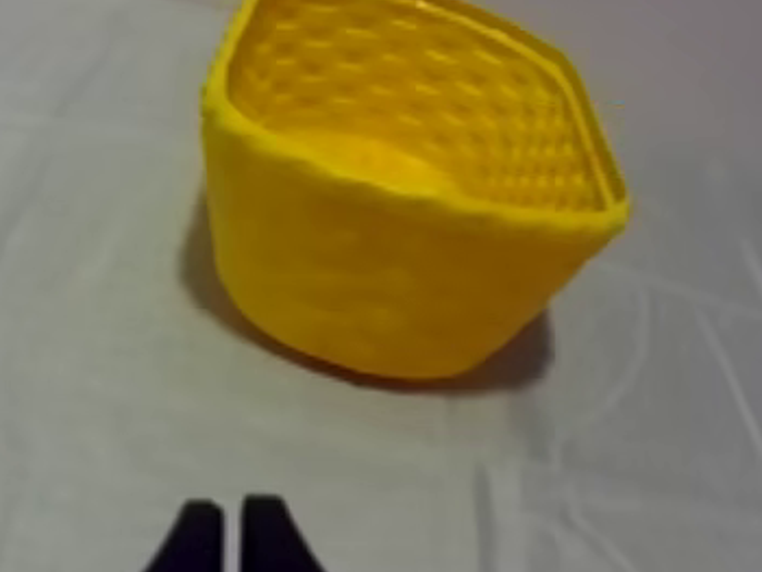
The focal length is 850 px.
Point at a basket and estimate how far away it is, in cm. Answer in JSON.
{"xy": [416, 192], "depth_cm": 28.5}
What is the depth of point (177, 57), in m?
0.536
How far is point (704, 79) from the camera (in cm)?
60.8
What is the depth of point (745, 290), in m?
0.501
